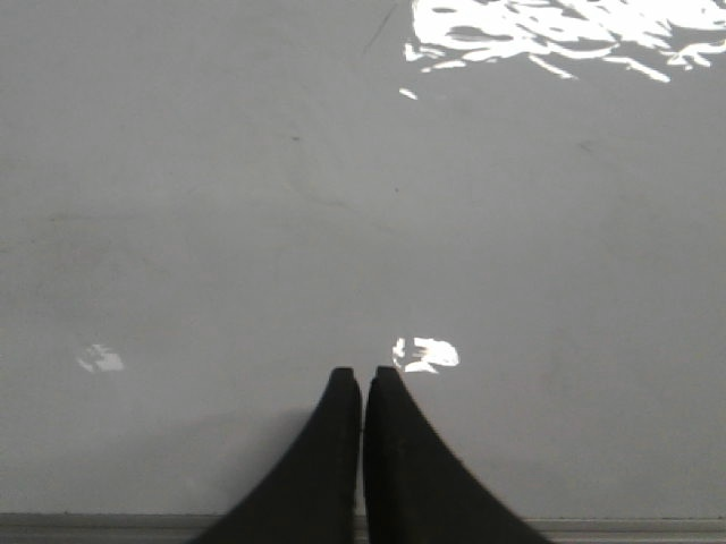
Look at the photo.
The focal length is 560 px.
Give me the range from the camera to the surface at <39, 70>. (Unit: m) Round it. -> Somewhere near 0.16 m.
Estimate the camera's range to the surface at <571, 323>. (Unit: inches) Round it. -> Roughly 6 in.
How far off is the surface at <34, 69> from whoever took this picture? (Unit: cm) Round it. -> I'd say 16 cm.
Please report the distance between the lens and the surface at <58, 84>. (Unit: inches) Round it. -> The depth is 6 in.
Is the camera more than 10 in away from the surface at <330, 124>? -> no
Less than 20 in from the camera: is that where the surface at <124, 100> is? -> yes
